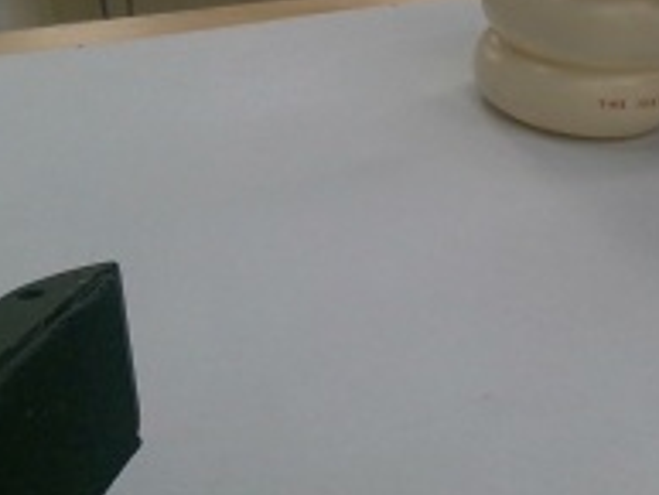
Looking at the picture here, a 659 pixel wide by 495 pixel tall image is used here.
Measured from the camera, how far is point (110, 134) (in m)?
0.319

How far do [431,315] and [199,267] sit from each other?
2.98 inches

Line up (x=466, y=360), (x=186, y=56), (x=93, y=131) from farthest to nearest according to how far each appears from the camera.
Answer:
(x=186, y=56) → (x=93, y=131) → (x=466, y=360)

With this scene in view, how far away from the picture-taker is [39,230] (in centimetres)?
25.9

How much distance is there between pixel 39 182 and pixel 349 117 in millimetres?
132

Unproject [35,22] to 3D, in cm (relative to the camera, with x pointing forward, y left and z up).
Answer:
(157.2, 58.0, 45.0)

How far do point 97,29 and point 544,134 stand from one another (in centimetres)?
29.9

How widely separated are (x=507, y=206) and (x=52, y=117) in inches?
7.72

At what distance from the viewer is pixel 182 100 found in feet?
1.148

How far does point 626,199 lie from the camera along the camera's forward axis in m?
0.280

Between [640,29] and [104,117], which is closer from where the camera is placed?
[640,29]

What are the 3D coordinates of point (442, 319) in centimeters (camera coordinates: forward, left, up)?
(22.1, -3.4, -2.2)

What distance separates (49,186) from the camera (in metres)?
0.283

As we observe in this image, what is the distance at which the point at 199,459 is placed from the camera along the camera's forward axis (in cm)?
17.8

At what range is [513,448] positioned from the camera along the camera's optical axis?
0.587ft

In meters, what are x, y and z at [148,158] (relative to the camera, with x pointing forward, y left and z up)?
(0.303, 0.070, 0.035)

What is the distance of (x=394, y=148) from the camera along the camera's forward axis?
31.4cm

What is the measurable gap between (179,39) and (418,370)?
11.09 inches

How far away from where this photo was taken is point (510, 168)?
0.300 metres

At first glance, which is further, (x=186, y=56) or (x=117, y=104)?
(x=186, y=56)

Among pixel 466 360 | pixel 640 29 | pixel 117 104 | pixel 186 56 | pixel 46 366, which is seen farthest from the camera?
pixel 186 56

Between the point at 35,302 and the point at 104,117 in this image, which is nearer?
the point at 35,302

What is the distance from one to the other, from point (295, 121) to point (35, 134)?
0.347 feet
